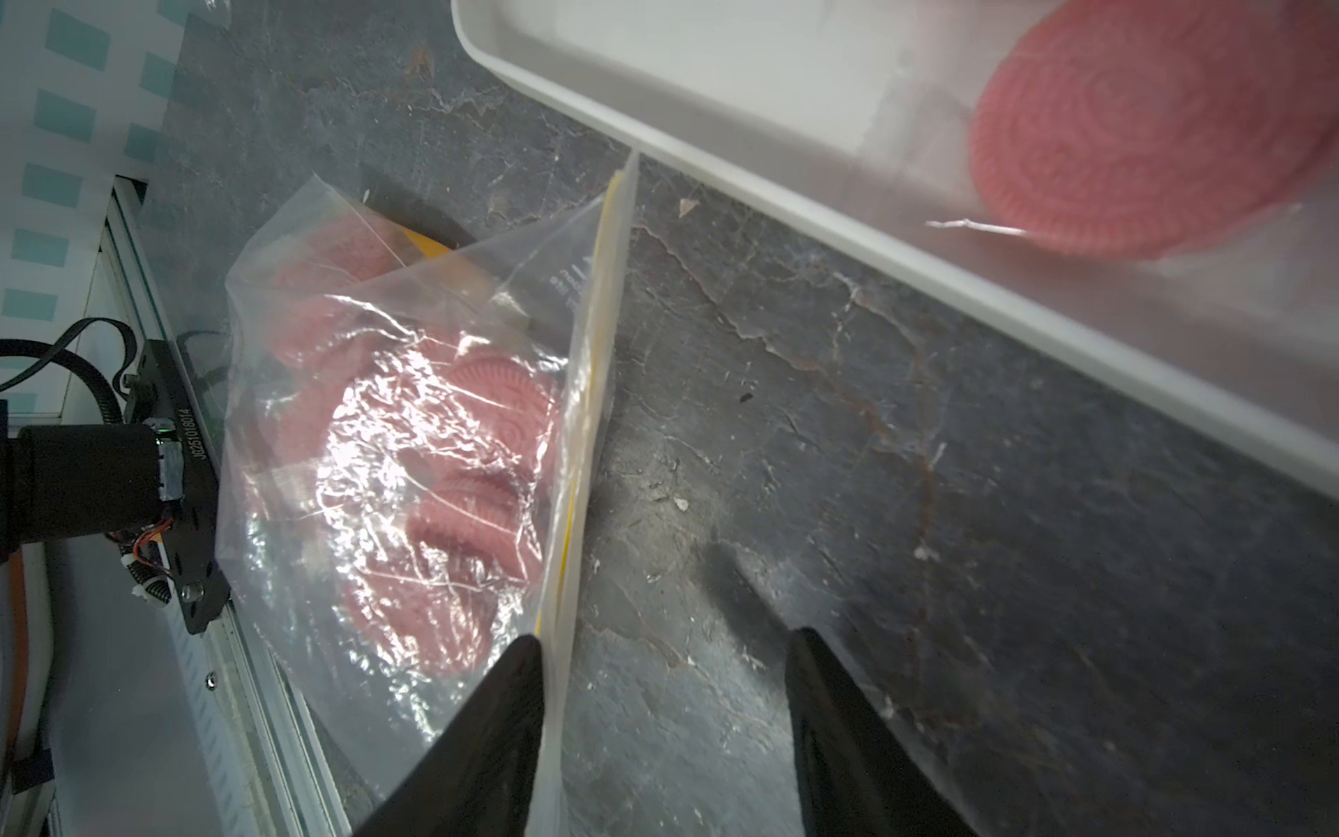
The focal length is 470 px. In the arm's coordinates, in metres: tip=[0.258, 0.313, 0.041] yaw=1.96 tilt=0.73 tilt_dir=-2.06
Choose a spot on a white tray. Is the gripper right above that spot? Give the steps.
White tray: at (778, 97)
Going straight down, the gripper lands at: (719, 622)
Gap right in the picture: about 0.019 m
Gap up in the picture: about 0.121 m
Picture right, in the arm's axes = (cos(yaw), sin(yaw)) = (cos(1.96), sin(1.96)) = (-0.379, 0.925)
Picture up, in the arm's axes = (-sin(yaw), cos(yaw)) = (-0.925, -0.379)
Move = gap right * picture right + gap up * picture up = 0.019 * (-0.379, 0.925) + 0.121 * (-0.925, -0.379) = (-0.119, -0.028) m
Target = tip + move = (0.258, 0.313) + (-0.119, -0.028) = (0.139, 0.285) m
Distance to move = sqrt((-0.119)^2 + (-0.028)^2) = 0.122 m
Lined up (within 0.02 m)? 0.122 >= 0.02, so no
